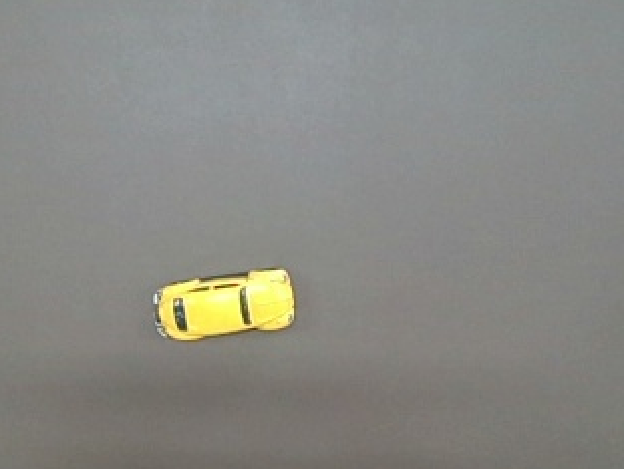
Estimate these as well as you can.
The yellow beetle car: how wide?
4.4 cm
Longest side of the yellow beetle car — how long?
10.6 cm
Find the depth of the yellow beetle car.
59.3 cm
